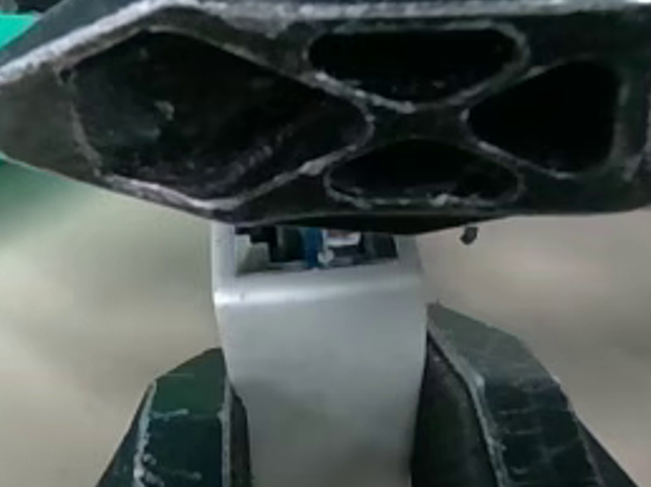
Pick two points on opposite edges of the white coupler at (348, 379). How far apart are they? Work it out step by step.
True span ≈ 1.7 cm
Edge pixels: (230, 379), (420, 379)
Span in the image = 420 − 230 = 190 px
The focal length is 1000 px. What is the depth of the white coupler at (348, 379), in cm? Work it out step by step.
Distance = focal length × true span ÷ span in the image = 1000 × 1.7 ÷ 190 = 8.9 cm
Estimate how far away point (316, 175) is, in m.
0.067
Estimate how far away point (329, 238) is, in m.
0.084
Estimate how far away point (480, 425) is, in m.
0.073
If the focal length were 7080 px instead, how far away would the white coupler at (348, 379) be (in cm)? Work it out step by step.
Distance = focal length × true span ÷ span in the image = 7080 × 1.7 ÷ 190 = 63.3 cm
